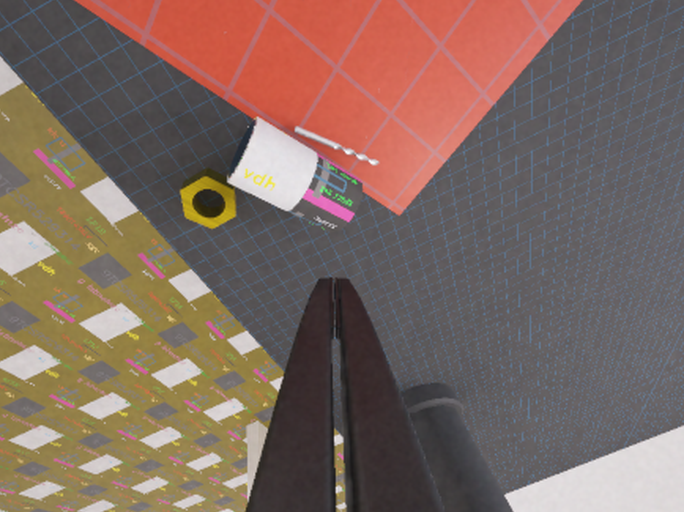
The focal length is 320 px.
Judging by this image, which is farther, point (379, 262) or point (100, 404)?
point (100, 404)

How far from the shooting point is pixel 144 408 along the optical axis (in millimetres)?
1492

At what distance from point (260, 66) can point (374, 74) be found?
2.17 inches

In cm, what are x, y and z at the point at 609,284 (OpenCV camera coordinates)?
(24.7, 2.7, 31.5)

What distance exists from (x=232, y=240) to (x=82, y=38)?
0.110 metres

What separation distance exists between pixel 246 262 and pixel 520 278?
225 mm

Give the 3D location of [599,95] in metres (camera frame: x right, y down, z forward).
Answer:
(0.150, -0.094, 0.200)

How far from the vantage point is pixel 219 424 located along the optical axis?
5.633 ft

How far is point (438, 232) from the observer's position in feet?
0.745

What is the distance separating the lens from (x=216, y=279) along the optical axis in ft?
0.660

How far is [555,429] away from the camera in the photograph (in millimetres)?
502

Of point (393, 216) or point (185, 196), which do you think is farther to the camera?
point (393, 216)

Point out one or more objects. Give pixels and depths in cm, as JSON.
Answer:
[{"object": "nut", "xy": [202, 210], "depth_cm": 16.7}, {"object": "battery", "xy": [293, 177], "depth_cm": 14.3}]

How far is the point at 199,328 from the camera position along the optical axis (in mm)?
1300

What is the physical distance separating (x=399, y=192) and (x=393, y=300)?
9.2 cm

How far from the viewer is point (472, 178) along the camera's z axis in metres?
0.209

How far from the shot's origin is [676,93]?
21.4cm
